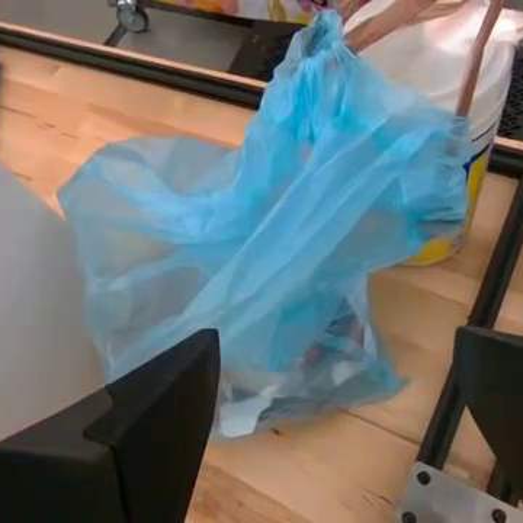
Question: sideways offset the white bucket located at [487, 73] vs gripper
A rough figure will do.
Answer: I'd say 0.10 meters right.

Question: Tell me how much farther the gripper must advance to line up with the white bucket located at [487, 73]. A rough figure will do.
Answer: Approx. 0.18 meters.

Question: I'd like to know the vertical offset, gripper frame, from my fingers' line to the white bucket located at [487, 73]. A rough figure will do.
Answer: Approximately 0.06 meters up.

